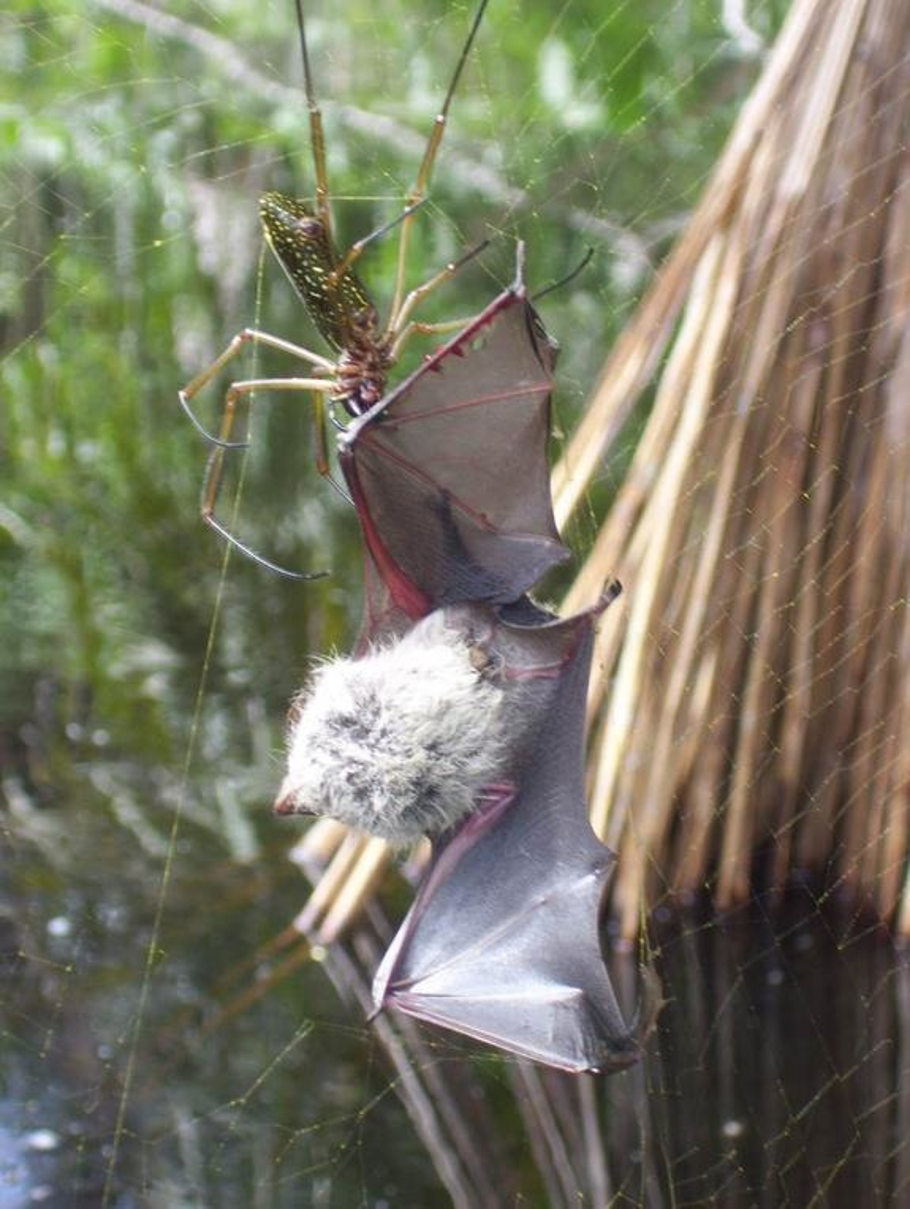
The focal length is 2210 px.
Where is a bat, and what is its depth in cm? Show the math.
Pixel: (472, 706)
Opposite edges: (440, 352), (504, 1048)
Apparent span = √((504 − 440)² + (1048 − 352)²) = 699 px
Actual span ≈ 10.5 cm
Depth = focal length × actual span ÷ apparent span = 2210 × 10.5 ÷ 699 = 33.2 cm
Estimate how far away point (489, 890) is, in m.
0.336
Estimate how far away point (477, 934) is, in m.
0.334
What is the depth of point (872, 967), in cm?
43.1
